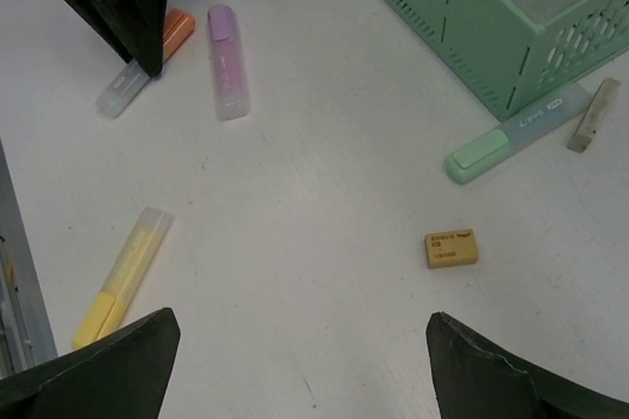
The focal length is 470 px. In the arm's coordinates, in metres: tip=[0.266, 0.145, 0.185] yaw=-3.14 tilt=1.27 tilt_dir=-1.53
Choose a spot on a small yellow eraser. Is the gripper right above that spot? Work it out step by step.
Small yellow eraser: pixel (449, 249)
Where the gripper would land: (340, 392)
Gap right in the image ≈ 0.075 m
Gap up in the image ≈ 0.091 m
Image right, in the arm's axes = (cos(yaw), sin(yaw)) = (cos(-3.14), sin(-3.14)) = (-1.000, -0.002)
Image up, in the arm's axes = (-sin(yaw), cos(yaw)) = (0.002, -1.000)
Move = gap right × image right + gap up × image up = 0.075 × (-1.000, -0.002) + 0.091 × (0.002, -1.000) = (-0.075, -0.091) m
Target = tip + move = (0.266, 0.145) + (-0.075, -0.091) = (0.191, 0.054) m
Length of the move = √((-0.075)² + (-0.091)²) = 0.118 m
Lined up (within 0.02 m)? 0.118 ≥ 0.02, so no
